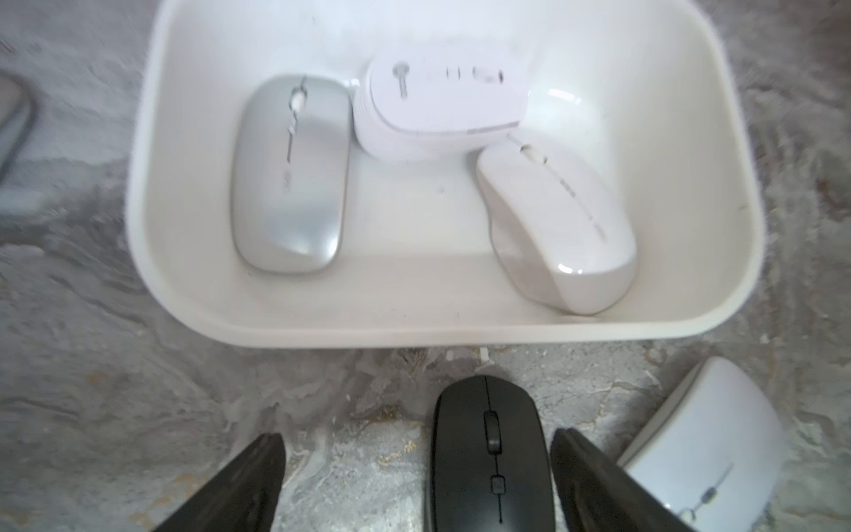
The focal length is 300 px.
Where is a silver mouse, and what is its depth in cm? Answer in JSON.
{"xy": [290, 161], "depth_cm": 15.0}
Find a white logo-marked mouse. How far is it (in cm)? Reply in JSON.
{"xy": [563, 237], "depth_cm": 14.6}
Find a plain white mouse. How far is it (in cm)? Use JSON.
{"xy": [704, 457], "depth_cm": 14.4}
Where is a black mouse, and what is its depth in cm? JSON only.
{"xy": [489, 488], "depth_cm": 12.9}
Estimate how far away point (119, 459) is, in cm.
14.3
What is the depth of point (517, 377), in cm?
16.5
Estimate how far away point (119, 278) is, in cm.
15.9
